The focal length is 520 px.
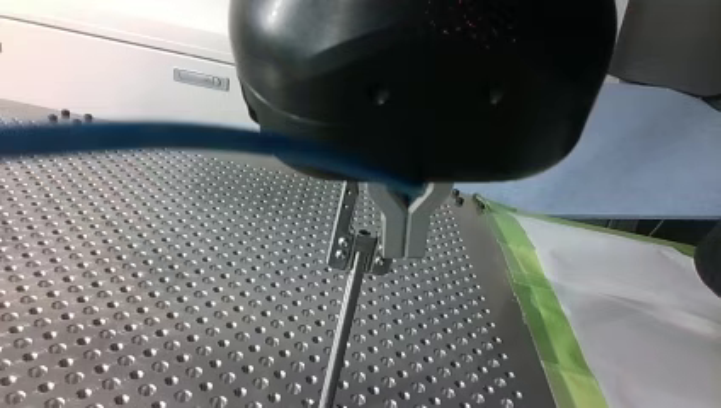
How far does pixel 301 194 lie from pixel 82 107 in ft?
2.664

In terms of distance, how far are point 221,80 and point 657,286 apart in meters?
0.912

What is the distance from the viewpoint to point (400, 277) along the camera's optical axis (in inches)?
18.50

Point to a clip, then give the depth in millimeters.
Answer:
(352, 262), 253 millimeters

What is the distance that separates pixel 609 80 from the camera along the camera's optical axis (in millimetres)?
1264

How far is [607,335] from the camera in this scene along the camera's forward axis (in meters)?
0.459

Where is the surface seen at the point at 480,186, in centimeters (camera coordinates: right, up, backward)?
(17.6, 5.2, -79.6)

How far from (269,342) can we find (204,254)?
0.391 ft

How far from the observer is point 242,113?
3.771 ft

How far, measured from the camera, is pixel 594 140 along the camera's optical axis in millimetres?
916

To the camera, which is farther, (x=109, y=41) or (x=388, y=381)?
(x=109, y=41)

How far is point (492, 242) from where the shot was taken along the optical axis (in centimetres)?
58.8

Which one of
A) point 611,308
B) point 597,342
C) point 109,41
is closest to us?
point 597,342

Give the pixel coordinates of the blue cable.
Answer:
[128, 138]

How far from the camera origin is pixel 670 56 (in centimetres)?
110.7

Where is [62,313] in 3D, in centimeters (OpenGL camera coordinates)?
(-19.5, -6.0, -33.2)

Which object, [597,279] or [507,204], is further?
[507,204]

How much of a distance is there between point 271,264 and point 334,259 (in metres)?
0.206

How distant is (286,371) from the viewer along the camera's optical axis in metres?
0.327
